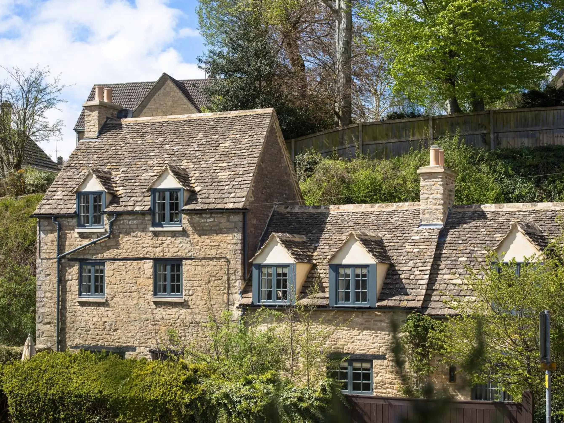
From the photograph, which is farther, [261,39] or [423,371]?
[261,39]

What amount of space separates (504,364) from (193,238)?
9647 millimetres

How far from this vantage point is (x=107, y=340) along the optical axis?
869 inches

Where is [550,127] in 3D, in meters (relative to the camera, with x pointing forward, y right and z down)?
(28.21, 10.19, -3.19)

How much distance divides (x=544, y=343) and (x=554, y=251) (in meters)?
5.15

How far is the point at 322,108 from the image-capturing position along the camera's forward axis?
3470cm

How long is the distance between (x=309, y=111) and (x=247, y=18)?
5517 mm

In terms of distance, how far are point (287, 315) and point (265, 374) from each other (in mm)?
3770

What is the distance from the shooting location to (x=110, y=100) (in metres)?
26.5

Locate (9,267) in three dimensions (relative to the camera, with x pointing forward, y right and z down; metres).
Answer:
(29.50, -10.73, 2.20)

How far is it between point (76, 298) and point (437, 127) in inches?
602

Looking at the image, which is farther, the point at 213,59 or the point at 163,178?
the point at 213,59

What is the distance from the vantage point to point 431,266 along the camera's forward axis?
1932cm

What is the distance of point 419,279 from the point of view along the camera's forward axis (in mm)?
18951

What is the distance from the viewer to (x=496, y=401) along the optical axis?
14.4 m

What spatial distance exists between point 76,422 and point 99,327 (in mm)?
5997

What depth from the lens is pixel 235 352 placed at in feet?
56.8

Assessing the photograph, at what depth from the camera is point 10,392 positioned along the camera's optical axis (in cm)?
1706

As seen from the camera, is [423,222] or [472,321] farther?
[423,222]

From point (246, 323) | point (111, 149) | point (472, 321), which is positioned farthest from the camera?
point (111, 149)

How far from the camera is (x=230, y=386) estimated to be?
50.2ft

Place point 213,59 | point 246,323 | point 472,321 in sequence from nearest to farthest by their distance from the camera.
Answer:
point 472,321
point 246,323
point 213,59

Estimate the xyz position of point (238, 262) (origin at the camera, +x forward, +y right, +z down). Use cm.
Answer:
(2064, -120, 142)
